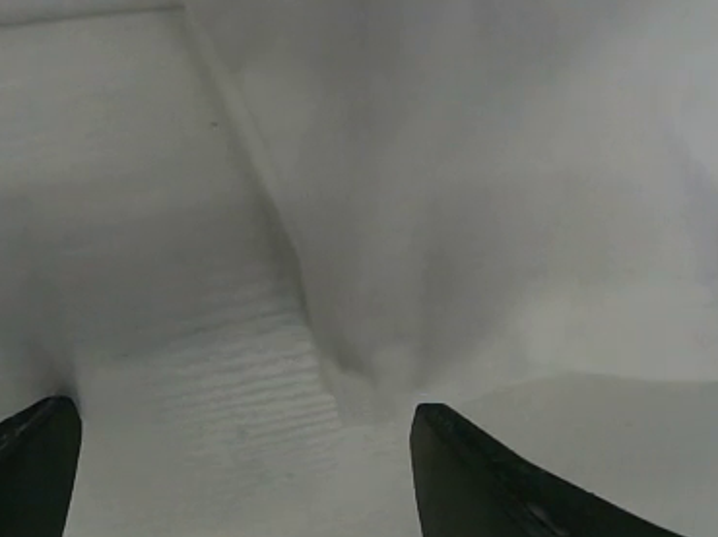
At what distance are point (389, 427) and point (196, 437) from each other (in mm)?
45

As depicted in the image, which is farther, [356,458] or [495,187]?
[356,458]

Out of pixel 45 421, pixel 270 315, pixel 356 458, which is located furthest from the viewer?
pixel 356 458

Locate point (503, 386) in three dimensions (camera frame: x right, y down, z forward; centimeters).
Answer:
(3.3, 2.8, 18.1)

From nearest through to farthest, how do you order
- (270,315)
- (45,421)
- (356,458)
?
(45,421), (270,315), (356,458)

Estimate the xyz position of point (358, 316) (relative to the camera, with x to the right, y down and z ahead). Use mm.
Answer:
(0, 10, 154)

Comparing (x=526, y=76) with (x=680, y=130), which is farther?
(x=680, y=130)

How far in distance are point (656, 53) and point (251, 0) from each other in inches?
3.11

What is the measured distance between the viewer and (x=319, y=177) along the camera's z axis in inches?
5.29

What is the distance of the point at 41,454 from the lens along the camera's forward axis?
0.394ft

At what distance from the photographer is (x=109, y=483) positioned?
0.153 meters

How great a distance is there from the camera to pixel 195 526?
0.551ft

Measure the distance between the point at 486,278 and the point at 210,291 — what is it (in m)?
0.059

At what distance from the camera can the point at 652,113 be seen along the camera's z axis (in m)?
0.157

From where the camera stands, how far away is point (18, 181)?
11.7 cm

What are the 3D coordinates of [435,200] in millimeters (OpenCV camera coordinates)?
(14, -13, 147)

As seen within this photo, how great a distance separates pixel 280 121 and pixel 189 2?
2.4cm

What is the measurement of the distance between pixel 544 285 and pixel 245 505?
3.26 inches

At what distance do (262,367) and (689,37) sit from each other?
0.334 feet

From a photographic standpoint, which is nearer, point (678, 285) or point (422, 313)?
point (422, 313)

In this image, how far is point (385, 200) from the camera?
0.143 metres

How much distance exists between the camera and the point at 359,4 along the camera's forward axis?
0.122m

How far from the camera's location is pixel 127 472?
153mm
